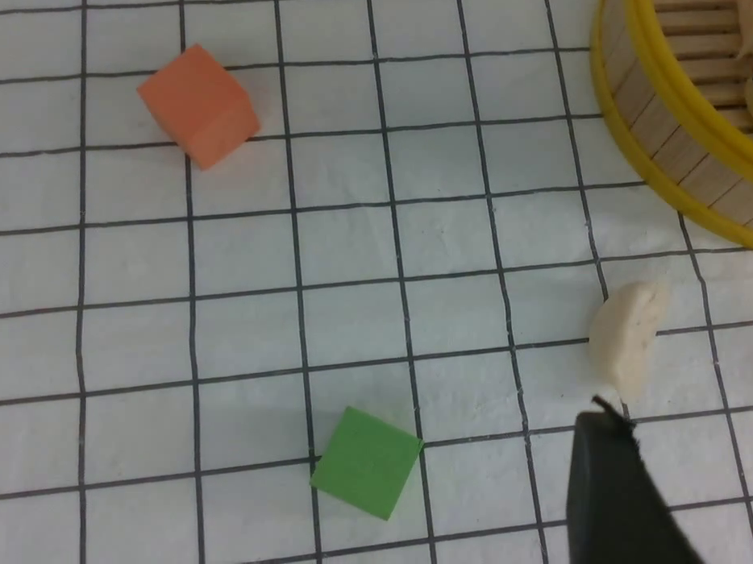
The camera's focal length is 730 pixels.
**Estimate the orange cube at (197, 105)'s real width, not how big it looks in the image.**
4.0 cm

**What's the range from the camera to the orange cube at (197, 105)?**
33.1 cm

